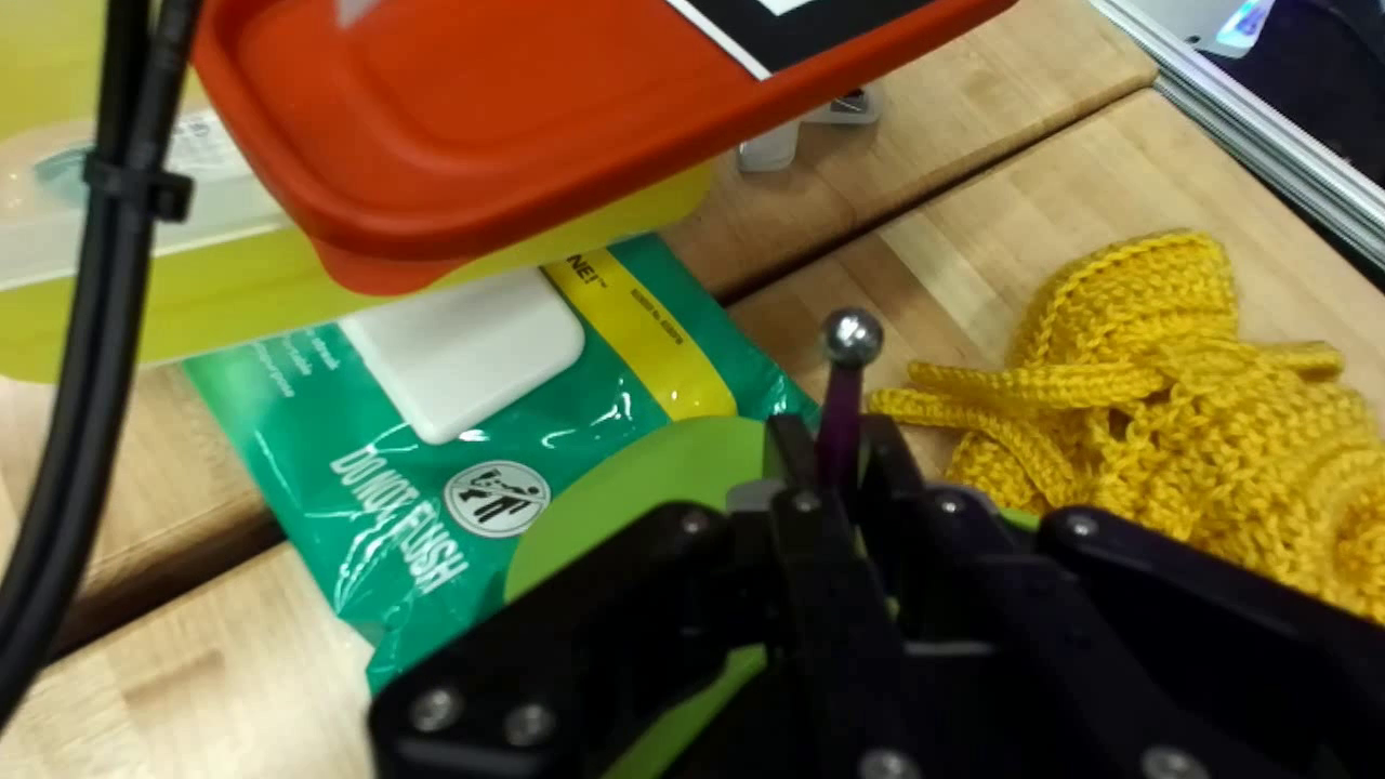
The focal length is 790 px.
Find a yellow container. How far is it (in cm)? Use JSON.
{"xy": [242, 288], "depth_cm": 20.0}
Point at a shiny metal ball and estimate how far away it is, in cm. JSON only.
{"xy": [853, 333], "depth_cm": 15.1}
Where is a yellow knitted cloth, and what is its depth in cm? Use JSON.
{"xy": [1151, 420], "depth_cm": 24.2}
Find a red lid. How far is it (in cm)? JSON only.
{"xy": [449, 122], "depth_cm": 18.9}
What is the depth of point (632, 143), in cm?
17.9
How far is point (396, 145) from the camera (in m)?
0.18
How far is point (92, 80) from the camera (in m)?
0.25
